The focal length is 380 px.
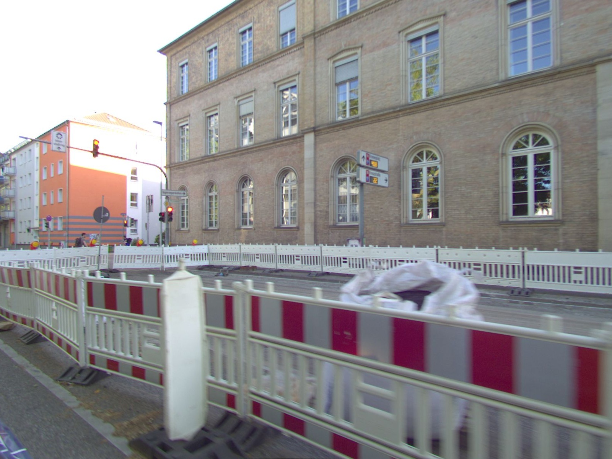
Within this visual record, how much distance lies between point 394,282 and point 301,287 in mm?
2908

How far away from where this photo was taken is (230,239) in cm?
2085

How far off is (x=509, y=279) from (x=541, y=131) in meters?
4.67

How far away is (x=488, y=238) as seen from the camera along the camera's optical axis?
1220cm

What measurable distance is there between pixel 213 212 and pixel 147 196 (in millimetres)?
22561

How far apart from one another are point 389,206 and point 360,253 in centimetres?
261

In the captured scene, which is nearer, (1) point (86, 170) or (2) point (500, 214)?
(2) point (500, 214)

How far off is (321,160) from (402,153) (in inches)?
147

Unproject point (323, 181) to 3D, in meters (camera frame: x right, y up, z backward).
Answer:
(0.75, 1.97, -16.34)

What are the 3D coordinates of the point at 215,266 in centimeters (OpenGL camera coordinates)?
(-423, -165, -1764)

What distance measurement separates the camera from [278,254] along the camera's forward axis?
15111mm

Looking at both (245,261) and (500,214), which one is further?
(245,261)

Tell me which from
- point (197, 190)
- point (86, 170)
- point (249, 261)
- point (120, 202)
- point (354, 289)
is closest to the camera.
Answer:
point (354, 289)

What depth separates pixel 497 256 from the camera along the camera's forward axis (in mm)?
10124

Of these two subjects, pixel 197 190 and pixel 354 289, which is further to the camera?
pixel 197 190

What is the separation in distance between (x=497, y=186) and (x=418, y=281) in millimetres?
3738

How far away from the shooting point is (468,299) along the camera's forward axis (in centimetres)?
946

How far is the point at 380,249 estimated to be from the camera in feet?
40.2

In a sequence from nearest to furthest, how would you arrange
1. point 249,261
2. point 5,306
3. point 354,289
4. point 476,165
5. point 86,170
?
point 5,306
point 354,289
point 476,165
point 249,261
point 86,170

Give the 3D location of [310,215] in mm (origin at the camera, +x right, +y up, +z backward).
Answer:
(208, 586, -16658)

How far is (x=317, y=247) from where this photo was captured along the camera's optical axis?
553 inches

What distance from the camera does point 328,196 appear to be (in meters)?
16.2

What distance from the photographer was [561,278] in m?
10.9
